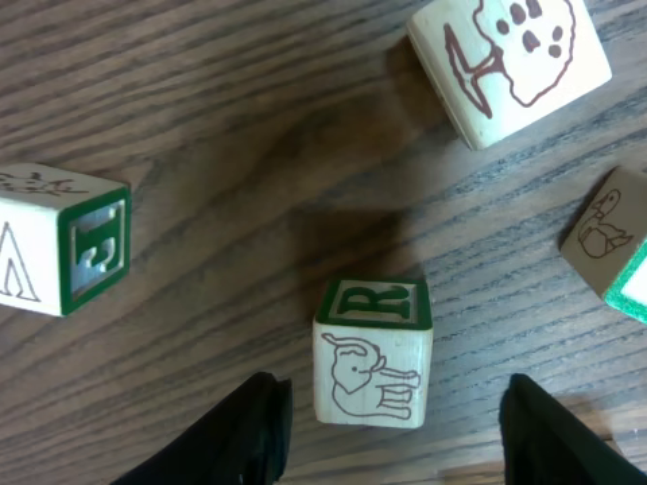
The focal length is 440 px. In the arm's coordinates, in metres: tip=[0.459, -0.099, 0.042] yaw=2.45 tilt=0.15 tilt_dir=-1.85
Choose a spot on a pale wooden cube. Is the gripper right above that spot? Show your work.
Pale wooden cube: at (372, 321)
Where the gripper would land: (381, 362)
Gap right in the picture ≈ -0.003 m
Gap up in the picture ≈ 0.009 m
Picture right, in the arm's axes = (cos(yaw), sin(yaw)) = (cos(2.45), sin(2.45)) = (-0.770, 0.638)
Picture up, in the arm's axes = (-sin(yaw), cos(yaw)) = (-0.638, -0.770)
Move = gap right × picture right + gap up × picture up = -0.003 × (-0.770, 0.638) + 0.009 × (-0.638, -0.770) = (-0.003, -0.009) m
Target = tip + move = (0.459, -0.099) + (-0.003, -0.009) = (0.456, -0.108) m
Distance to move = √((-0.003)² + (-0.009)²) = 0.009 m
Lined up (within 0.02 m)? 0.009 < 0.02, so yes
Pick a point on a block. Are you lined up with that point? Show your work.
Block: at (39, 216)
Where the gripper would land: (381, 362)
Gap right in the picture ≈ -0.080 m
Gap up in the picture ≈ 0.036 m
Picture right, in the arm's axes = (cos(yaw), sin(yaw)) = (cos(2.45), sin(2.45)) = (-0.770, 0.638)
Picture up, in the arm's axes = (-sin(yaw), cos(yaw)) = (-0.638, -0.770)
Move = gap right × picture right + gap up × picture up = -0.080 × (-0.770, 0.638) + 0.036 × (-0.638, -0.770) = (0.039, -0.079) m
Target = tip + move = (0.459, -0.099) + (0.039, -0.079) = (0.498, -0.178) m
Distance to move = √(0.039² + (-0.079)²) = 0.088 m
Lined up (within 0.02 m)? 0.088 ≥ 0.02, so no
